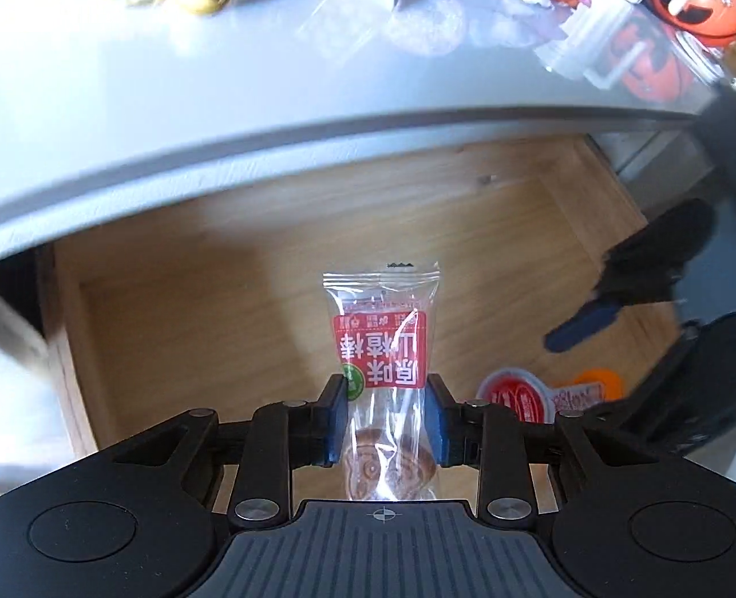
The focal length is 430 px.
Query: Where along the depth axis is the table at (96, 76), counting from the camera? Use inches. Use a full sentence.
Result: From where the picture was taken, the table at (96, 76) is about 3 in away.
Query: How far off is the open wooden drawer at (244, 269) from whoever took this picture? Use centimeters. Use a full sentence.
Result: The open wooden drawer at (244, 269) lies at roughly 25 cm from the camera.
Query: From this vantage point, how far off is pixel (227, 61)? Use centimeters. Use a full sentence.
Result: The distance from the camera to pixel (227, 61) is 10 cm.
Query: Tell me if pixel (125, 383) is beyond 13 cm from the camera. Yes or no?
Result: yes
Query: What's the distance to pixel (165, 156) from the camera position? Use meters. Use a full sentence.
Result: The distance between the lens and pixel (165, 156) is 0.08 m.
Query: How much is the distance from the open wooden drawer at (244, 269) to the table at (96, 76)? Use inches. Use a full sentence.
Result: The real-world distance between the open wooden drawer at (244, 269) and the table at (96, 76) is approximately 7 in.
